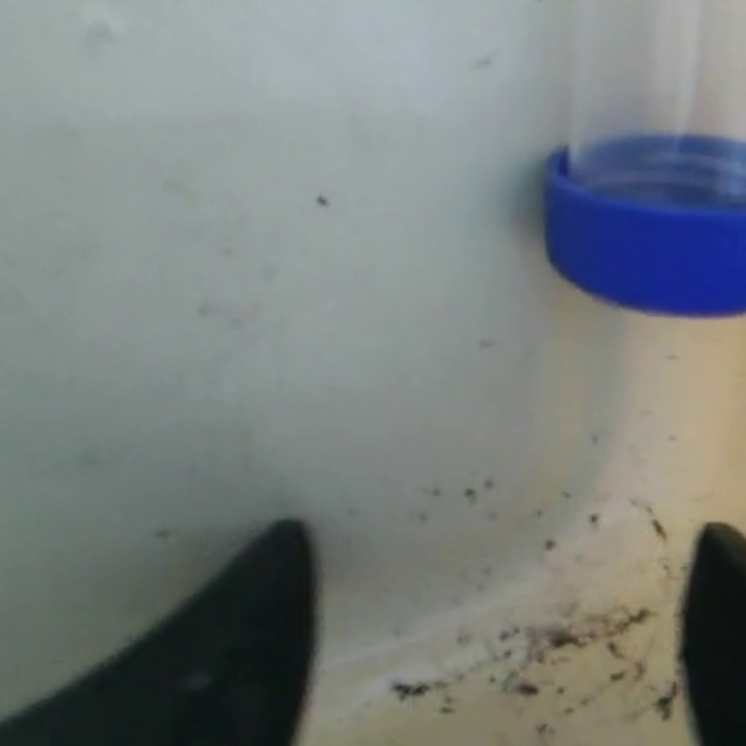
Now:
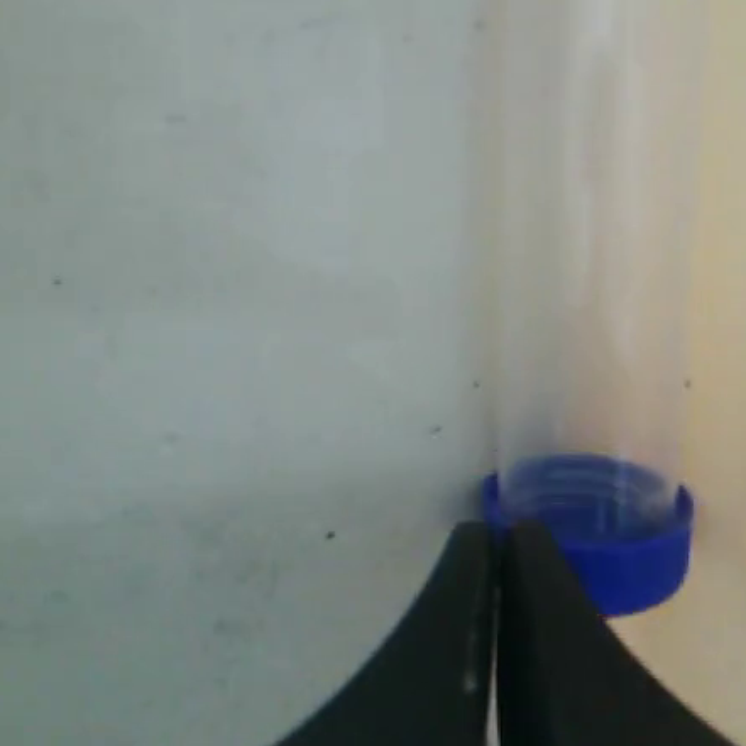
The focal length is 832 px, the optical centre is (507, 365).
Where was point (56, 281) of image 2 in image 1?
out of view
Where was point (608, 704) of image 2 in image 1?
on the gripper
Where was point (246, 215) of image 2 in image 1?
out of view
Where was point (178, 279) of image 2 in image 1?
out of view
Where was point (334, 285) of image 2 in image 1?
out of view
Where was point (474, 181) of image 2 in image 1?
out of view
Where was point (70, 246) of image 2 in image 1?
out of view
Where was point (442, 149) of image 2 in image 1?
out of view
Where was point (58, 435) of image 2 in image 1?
[64, 38]
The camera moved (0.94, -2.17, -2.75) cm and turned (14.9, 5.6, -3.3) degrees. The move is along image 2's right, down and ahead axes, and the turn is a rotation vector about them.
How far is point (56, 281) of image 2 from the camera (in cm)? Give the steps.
Match in image 1: out of view, so can't triangulate
Depth by eye ≈ 10.4 cm
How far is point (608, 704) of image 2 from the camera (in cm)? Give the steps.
Match in image 1: it moves with the camera, so can't triangulate
Depth by eye ≈ 7.3 cm
